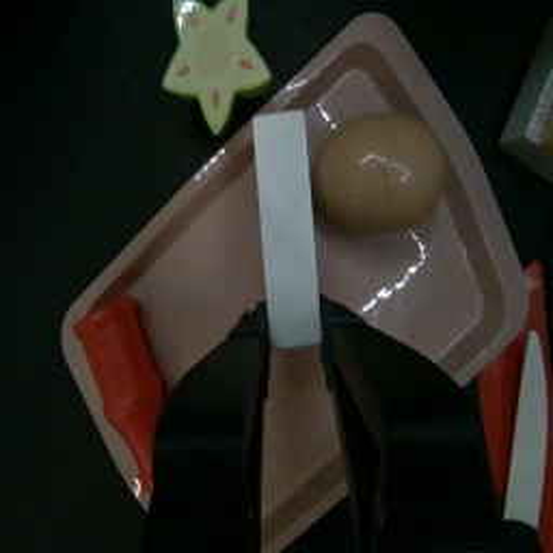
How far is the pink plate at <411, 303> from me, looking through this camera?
That's 0.170 m.
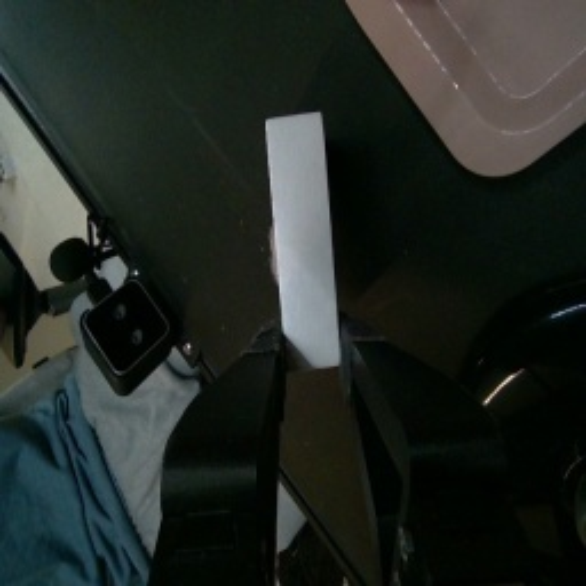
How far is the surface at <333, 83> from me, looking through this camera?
That's 0.144 m.
